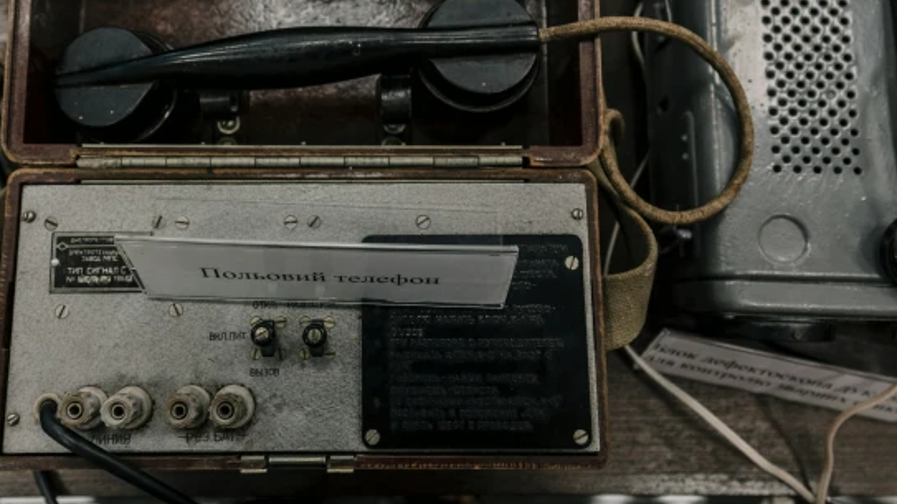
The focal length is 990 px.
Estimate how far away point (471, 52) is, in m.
0.456
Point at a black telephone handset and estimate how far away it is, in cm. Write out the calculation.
Pixel: (430, 53)
Opposite edges: (53, 86), (539, 43)
Apparent size = sqrt((539 - 53)^2 + (86 - 43)^2) = 488 px
Physical size: about 22.5 cm
Distance from the camera = focal length * physical size / apparent size = 990 * 22.5 / 488 = 45.6 cm
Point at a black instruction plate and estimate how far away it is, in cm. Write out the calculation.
Pixel: (486, 361)
Opposite edges: (362, 413), (587, 318)
Apparent size = sqrt((587 - 362)^2 + (413 - 318)^2) = 244 px
Physical size: about 10.6 cm
Distance from the camera = focal length * physical size / apparent size = 990 * 10.6 / 244 = 43.0 cm
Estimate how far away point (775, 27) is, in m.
0.472
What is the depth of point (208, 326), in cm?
43.6
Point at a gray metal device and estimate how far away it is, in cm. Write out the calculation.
Pixel: (293, 334)
Opposite edges: (10, 314), (595, 324)
Apparent size = sqrt((595 - 10)^2 + (324 - 314)^2) = 585 px
Physical size: about 25.4 cm
Distance from the camera = focal length * physical size / apparent size = 990 * 25.4 / 585 = 43.0 cm
